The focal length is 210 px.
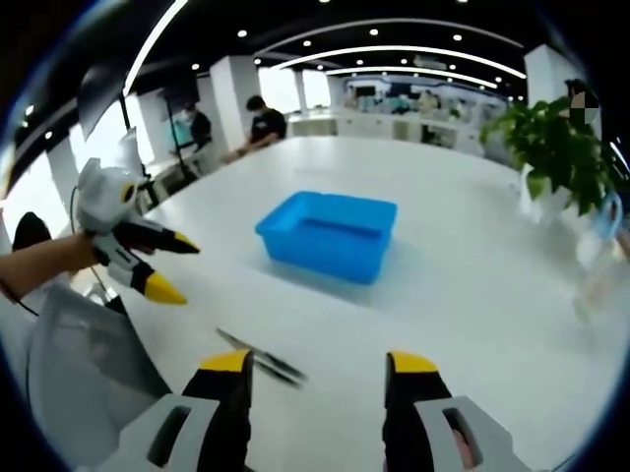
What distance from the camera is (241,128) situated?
3.10m

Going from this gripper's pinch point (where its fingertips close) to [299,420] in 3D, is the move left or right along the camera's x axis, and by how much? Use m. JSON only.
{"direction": "left", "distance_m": 0.020}

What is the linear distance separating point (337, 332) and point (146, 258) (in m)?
0.44

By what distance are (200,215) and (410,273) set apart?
0.48 metres

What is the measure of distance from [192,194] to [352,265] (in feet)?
2.14

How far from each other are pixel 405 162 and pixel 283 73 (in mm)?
5243

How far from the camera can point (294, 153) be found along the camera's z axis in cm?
80.3

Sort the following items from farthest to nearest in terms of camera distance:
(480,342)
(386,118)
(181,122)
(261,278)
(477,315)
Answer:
1. (386,118)
2. (181,122)
3. (261,278)
4. (477,315)
5. (480,342)

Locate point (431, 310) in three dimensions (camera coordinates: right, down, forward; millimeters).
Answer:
(129, 68, 206)

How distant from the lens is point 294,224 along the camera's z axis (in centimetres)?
34.7

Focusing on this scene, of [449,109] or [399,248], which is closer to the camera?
[399,248]

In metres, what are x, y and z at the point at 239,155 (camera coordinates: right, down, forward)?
(-0.872, -1.061, 2.051)

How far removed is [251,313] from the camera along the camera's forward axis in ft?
0.77

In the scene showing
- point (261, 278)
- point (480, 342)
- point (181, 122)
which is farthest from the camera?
point (181, 122)

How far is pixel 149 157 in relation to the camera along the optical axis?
2547 mm

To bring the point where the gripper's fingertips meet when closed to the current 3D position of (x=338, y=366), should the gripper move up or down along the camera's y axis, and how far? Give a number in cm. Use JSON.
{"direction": "down", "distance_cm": 4.7}

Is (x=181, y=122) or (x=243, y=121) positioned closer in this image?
(x=181, y=122)

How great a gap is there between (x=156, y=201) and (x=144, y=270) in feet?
2.80

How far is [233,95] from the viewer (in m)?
2.68

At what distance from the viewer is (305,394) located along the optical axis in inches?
6.14

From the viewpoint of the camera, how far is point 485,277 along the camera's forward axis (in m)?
0.22

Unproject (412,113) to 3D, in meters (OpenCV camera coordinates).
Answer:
(2.062, -2.979, 3.474)

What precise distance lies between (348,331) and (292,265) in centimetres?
12.6

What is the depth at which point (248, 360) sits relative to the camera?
0.09 m

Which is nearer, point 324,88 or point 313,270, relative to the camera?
point 313,270

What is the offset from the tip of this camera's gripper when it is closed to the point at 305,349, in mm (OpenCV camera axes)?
(-16, 37, 67)

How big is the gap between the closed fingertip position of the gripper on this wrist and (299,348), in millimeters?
81
